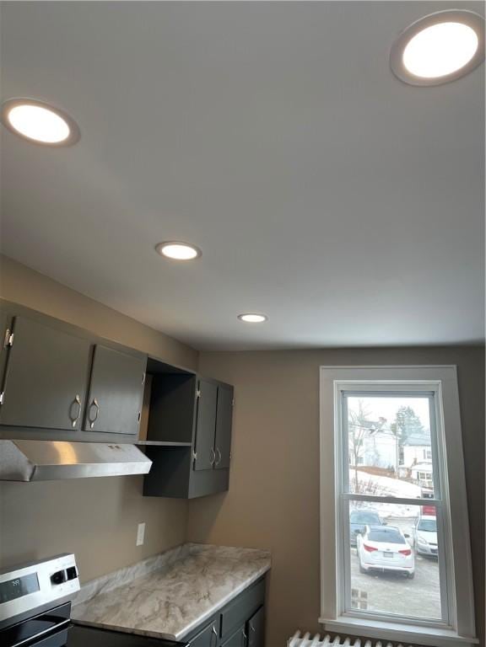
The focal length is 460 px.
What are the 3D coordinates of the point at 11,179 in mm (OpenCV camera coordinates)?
(-695, -434, 1386)

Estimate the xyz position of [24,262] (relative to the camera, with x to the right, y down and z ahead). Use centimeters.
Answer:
(-96, -27, 203)

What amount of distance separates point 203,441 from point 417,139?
2.39 metres

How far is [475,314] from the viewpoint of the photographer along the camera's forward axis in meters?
2.50

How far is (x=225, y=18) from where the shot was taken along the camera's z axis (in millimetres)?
828

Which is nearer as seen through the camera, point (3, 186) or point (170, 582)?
point (3, 186)

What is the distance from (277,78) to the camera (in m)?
0.96

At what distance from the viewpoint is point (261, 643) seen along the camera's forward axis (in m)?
3.07

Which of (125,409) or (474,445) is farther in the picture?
(474,445)

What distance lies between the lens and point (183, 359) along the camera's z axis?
11.6 feet

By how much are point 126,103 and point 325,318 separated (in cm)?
187

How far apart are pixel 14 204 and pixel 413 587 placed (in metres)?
3.28

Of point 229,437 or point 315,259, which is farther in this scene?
point 229,437

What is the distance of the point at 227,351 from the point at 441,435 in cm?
169

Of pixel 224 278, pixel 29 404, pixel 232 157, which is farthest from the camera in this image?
pixel 224 278

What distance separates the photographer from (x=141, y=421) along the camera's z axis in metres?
2.99

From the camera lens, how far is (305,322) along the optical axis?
2.78m

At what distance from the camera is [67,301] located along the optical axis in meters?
2.32

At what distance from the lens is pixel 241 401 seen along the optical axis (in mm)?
3613

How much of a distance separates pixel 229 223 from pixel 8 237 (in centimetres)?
89

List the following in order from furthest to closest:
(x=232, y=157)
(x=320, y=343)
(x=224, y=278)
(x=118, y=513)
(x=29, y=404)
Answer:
1. (x=320, y=343)
2. (x=118, y=513)
3. (x=224, y=278)
4. (x=29, y=404)
5. (x=232, y=157)

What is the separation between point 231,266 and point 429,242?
0.79 m

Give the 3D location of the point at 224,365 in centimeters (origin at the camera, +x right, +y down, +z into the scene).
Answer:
(-15, 34, 372)
